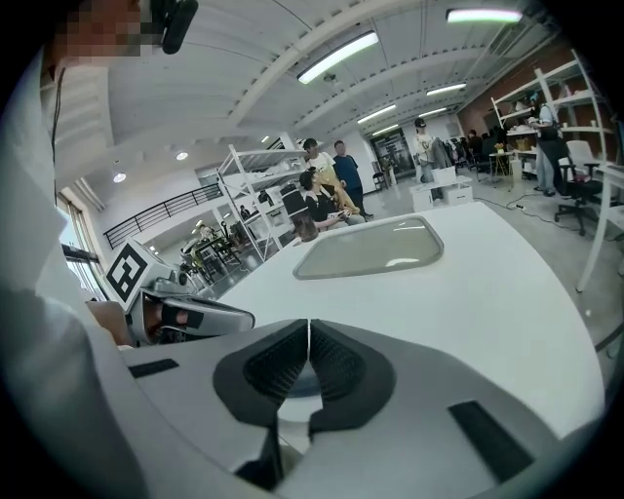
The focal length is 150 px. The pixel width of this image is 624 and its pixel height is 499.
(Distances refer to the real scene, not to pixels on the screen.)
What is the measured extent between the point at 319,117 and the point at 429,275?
4480 mm

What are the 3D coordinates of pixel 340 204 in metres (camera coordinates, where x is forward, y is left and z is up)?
(1.959, -0.399, 0.571)

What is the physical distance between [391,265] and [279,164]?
3100mm

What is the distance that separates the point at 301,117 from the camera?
10.254ft

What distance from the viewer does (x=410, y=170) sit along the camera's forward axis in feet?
15.979

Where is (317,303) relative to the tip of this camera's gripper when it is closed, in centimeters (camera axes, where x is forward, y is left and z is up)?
(17.1, -1.8, -6.0)

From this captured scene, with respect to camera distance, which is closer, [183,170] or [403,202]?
[403,202]

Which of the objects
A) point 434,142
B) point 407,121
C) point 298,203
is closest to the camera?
point 298,203

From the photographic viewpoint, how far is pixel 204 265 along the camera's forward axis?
248.7 centimetres

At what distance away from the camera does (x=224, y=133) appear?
2.114m

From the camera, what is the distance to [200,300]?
17.8 cm

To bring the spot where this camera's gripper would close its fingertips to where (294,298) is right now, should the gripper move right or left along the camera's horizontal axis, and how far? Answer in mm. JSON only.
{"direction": "left", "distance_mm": 31}

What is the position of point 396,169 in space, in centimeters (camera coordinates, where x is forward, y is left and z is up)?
(512.3, -343.8, 311.9)

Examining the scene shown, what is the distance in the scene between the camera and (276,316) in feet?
0.952

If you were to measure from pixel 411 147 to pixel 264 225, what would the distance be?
6233 millimetres

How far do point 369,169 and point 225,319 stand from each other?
260.64 inches

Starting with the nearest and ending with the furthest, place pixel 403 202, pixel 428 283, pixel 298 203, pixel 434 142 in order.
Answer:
1. pixel 428 283
2. pixel 298 203
3. pixel 434 142
4. pixel 403 202

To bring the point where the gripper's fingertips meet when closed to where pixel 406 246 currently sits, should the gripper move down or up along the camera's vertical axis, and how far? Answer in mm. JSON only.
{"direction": "up", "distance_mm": 52}

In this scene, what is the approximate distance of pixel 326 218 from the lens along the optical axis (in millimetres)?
1683

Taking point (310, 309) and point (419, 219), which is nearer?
point (310, 309)

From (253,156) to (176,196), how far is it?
6085 mm

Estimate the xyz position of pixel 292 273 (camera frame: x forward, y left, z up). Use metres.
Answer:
(0.411, 0.053, -0.078)

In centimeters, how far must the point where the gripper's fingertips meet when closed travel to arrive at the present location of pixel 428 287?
20.9

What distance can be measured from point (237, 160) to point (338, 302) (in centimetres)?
211.7

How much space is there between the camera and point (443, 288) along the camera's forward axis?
17.4cm

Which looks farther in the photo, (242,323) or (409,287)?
(409,287)

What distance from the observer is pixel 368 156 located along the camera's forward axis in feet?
17.083
